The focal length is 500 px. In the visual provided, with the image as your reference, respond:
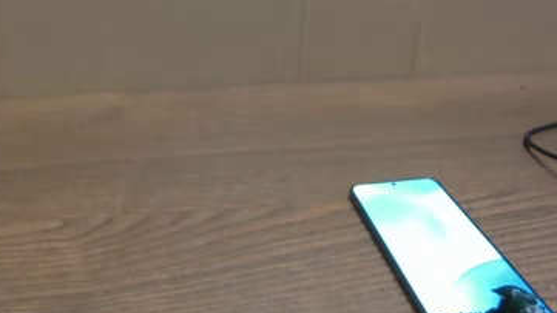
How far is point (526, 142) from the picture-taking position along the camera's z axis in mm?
515

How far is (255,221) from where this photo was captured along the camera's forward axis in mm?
393

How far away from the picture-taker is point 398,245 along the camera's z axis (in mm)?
366

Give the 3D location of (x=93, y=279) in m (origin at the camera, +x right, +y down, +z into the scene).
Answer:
(-0.126, 0.084, 0.328)

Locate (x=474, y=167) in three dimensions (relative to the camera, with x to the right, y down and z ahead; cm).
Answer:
(17.4, 1.0, 47.7)

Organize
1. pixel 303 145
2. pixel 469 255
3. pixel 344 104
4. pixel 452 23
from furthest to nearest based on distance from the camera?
1. pixel 452 23
2. pixel 344 104
3. pixel 303 145
4. pixel 469 255

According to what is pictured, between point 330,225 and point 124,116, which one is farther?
point 124,116

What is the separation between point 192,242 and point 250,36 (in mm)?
312

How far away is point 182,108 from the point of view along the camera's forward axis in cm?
56.1

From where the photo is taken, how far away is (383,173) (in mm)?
462

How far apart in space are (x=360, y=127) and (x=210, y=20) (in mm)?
211

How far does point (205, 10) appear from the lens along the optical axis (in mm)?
572

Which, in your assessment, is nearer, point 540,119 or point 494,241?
point 494,241

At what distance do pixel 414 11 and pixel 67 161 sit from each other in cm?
43.7

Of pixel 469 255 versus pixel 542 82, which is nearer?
pixel 469 255

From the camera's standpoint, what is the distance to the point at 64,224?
375mm

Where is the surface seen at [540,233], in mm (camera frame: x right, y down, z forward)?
(193, 57, 400)

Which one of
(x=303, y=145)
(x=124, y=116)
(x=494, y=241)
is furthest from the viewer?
(x=124, y=116)

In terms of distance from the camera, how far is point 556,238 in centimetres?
39.5

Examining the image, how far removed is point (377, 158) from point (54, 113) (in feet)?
1.149

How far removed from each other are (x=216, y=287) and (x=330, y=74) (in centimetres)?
38.0

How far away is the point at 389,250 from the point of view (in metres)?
0.362

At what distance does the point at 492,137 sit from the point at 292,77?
0.775 ft
